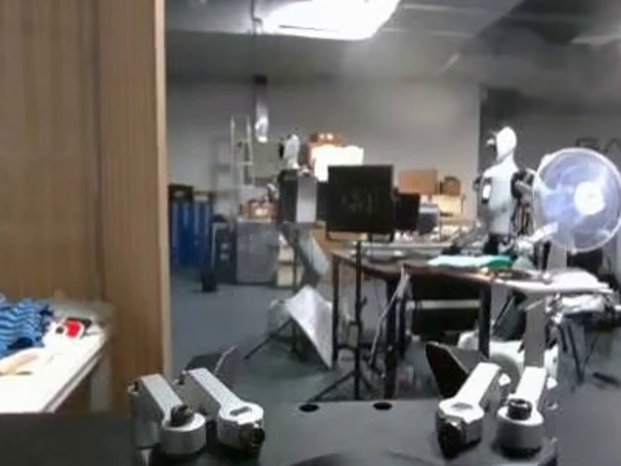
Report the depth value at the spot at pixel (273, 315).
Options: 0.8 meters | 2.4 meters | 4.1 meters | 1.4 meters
4.1 meters
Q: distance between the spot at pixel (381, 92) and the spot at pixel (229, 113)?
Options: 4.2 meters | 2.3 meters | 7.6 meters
2.3 meters
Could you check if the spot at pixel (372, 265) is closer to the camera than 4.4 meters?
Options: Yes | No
Yes
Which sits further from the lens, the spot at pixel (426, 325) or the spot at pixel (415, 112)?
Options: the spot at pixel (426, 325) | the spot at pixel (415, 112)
the spot at pixel (415, 112)
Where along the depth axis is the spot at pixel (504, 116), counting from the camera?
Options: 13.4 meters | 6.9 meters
6.9 meters
